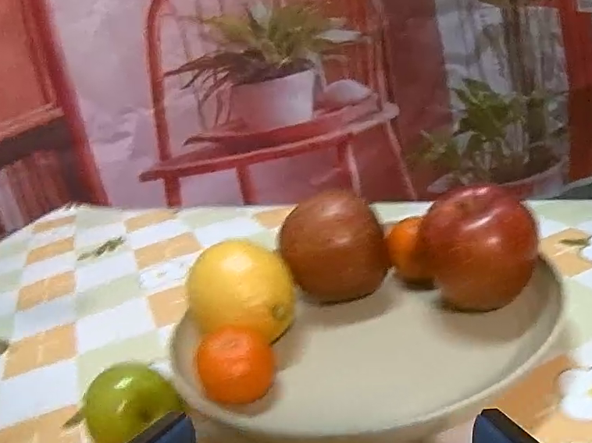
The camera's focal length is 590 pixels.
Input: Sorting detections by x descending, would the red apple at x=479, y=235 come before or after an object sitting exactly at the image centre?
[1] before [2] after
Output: [1] before
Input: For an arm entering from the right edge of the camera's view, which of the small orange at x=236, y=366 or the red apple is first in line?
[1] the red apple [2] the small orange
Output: [1] the red apple
